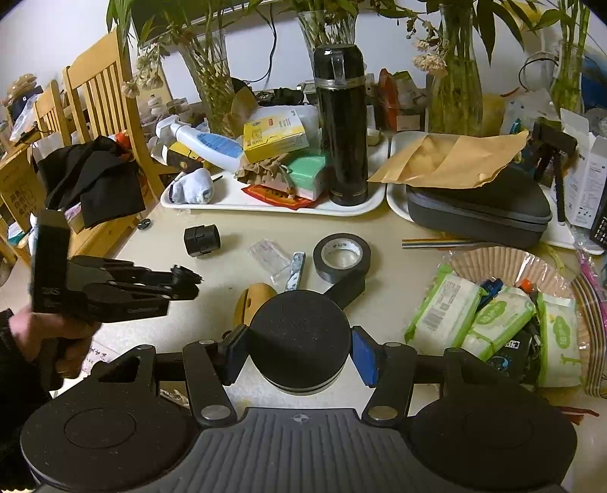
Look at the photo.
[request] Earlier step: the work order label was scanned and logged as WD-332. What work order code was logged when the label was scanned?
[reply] WD-332
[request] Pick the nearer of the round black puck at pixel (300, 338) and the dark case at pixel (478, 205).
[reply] round black puck
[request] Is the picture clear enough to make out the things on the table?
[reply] Yes, the scene is evenly lit and most objects are easy to make out, though fine print is too soft to read.
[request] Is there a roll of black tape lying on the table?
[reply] Yes, there is.
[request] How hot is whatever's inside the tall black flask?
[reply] Can't tell from the photo.
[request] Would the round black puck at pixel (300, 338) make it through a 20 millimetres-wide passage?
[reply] nope
